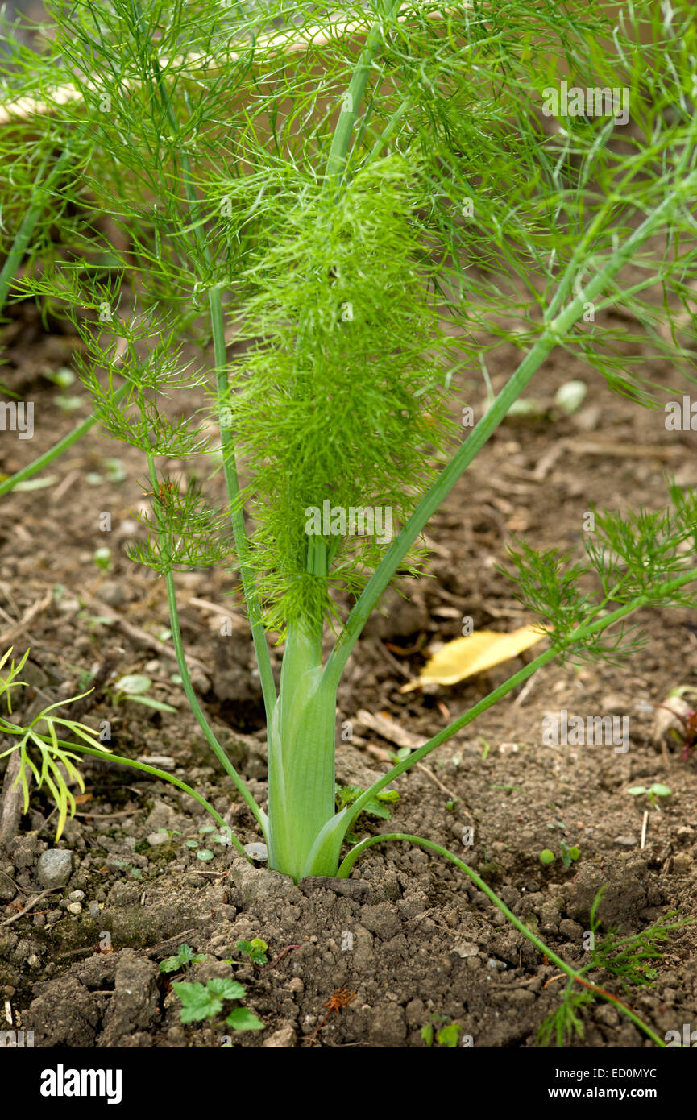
Which is the far one, the yellow fallen leaf or the small green weed seedling seen at (613, 964)?
yellow fallen leaf
What's larger, the small green weed seedling seen at (613, 964) or the small green sprout seen at (214, 1002)?
small green weed seedling
What length does the yellow fallen leaf have? (in centimeters) Digits only.
7.4
What's the length of the vector from the green plant stem seen at (224, 428) to the small green sprout seen at (214, 1002)? (in centimeters) Digits only.
18.6
How far is the small green weed seedling seen at (613, 964) located from the yellow fallen leaf seen at (474, 655)? (in centimeters) Digits only.
22.9
